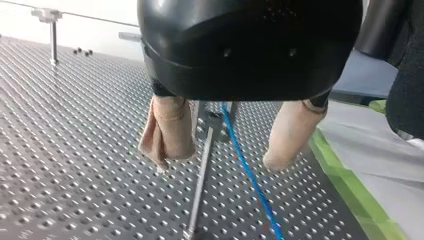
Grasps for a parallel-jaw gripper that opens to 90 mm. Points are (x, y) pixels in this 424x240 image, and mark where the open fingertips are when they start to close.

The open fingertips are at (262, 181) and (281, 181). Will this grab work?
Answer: No

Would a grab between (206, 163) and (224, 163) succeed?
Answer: No

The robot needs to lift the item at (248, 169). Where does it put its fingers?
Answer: [[238, 178], [258, 178]]

